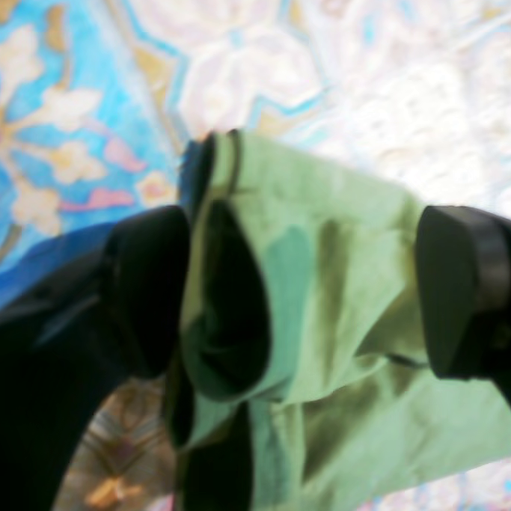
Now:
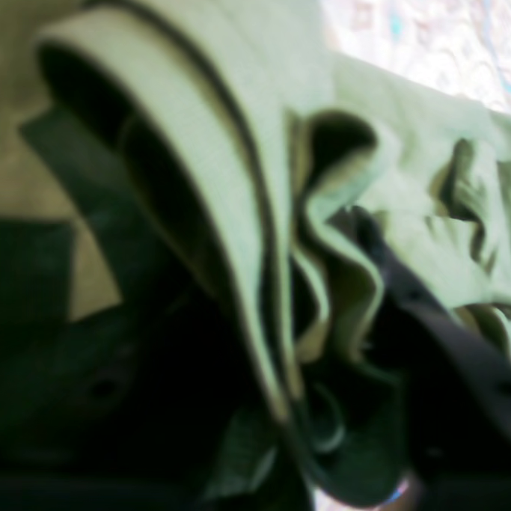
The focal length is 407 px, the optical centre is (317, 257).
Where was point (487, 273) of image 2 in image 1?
out of view
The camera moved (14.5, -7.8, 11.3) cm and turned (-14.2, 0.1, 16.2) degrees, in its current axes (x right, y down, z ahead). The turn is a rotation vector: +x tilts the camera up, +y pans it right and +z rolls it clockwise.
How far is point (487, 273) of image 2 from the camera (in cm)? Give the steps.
Match in image 1: out of view, so can't triangulate
Estimated depth: about 20.1 cm
